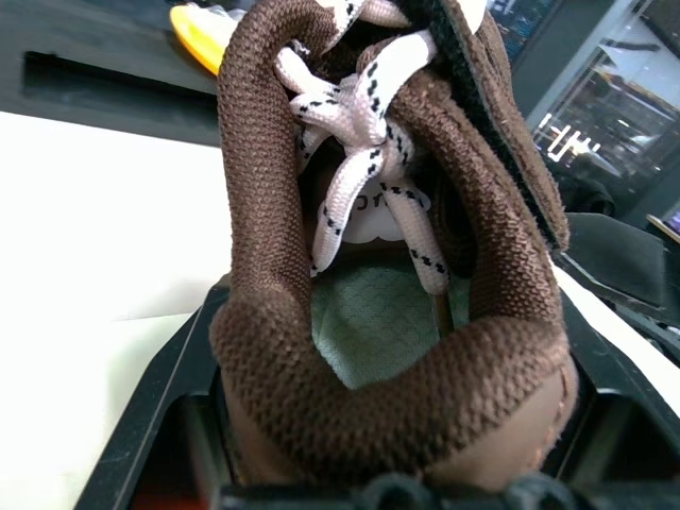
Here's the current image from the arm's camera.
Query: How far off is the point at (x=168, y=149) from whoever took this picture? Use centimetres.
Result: 40.9 cm
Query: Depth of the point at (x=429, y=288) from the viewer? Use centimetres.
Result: 7.2 cm
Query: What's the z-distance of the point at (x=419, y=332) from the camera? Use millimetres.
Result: 85 mm
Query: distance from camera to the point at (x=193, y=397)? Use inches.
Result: 2.4 in
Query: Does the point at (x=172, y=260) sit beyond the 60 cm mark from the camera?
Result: no
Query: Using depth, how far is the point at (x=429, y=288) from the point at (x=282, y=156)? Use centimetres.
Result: 3.3 cm
